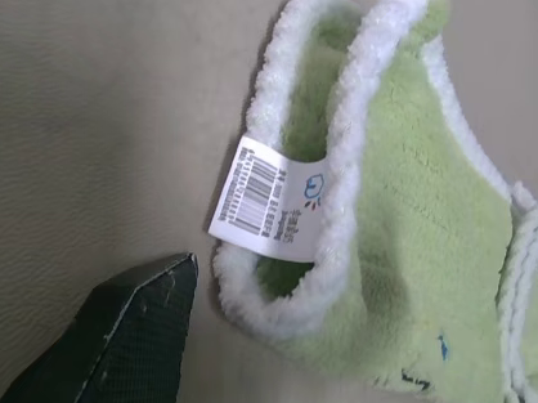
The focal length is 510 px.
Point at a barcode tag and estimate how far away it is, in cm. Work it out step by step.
Location: (268, 197)
Edge pixels: (222, 187), (320, 215)
Span in the image = √((320 - 222)² + (215 - 187)²) = 102 px
Actual span ≈ 2.2 cm
Depth = focal length × actual span / span in the image = 510 × 2.2 / 102 = 11.0 cm
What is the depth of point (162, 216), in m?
0.096
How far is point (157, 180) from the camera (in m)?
0.095
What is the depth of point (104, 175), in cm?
8.7
